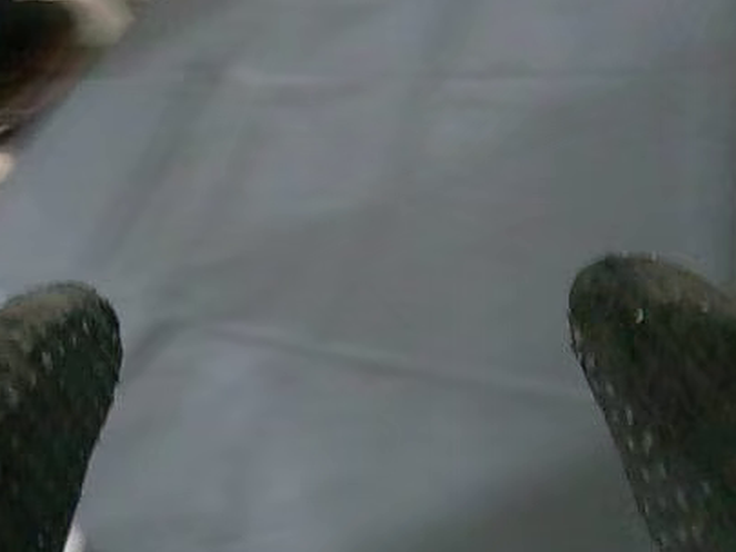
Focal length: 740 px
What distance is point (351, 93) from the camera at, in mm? 571mm
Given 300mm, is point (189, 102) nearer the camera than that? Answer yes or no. No
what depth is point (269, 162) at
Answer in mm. 545mm
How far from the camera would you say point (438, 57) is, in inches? 22in
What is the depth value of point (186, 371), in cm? 44cm
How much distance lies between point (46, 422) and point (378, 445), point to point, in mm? 318mm
